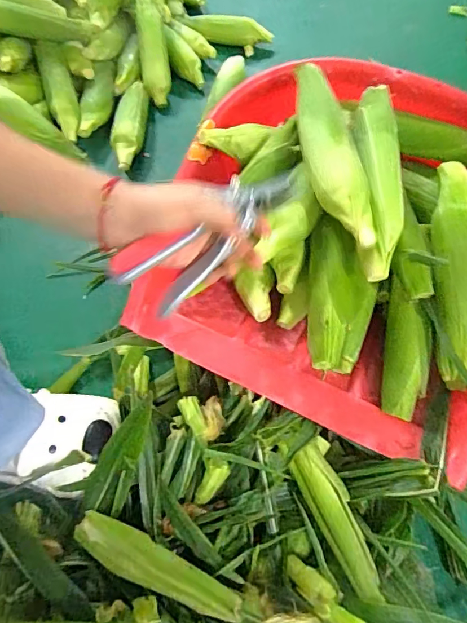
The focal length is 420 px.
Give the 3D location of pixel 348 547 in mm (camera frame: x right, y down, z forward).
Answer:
(115, 230, 429)

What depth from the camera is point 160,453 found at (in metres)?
0.494

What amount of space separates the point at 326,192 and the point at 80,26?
71.0 cm

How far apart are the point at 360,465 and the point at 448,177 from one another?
13.07 inches

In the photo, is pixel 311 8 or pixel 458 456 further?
pixel 311 8

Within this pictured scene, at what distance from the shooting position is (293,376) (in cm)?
49.4

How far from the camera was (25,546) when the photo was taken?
46.5 centimetres

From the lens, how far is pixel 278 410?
482mm

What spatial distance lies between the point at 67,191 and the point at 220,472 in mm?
323

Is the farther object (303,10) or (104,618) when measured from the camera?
(303,10)

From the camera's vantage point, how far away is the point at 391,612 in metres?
0.390

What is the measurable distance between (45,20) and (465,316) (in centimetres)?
87.7

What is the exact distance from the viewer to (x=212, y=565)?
1.482ft

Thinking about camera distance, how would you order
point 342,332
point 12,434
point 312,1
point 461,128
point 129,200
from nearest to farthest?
point 129,200, point 12,434, point 342,332, point 461,128, point 312,1

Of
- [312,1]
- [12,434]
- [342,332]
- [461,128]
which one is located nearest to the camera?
[12,434]

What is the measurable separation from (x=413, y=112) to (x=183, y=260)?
0.378m

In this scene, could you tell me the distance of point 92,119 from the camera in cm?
79.2

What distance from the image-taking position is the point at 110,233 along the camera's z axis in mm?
348

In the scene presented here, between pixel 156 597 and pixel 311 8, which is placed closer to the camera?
pixel 156 597

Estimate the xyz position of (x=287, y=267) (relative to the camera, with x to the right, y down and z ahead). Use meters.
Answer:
(0.065, -0.053, 0.493)

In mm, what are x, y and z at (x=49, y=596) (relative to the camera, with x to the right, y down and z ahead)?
(-173, 269, 439)

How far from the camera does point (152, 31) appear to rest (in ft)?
2.805

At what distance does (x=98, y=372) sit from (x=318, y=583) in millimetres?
374
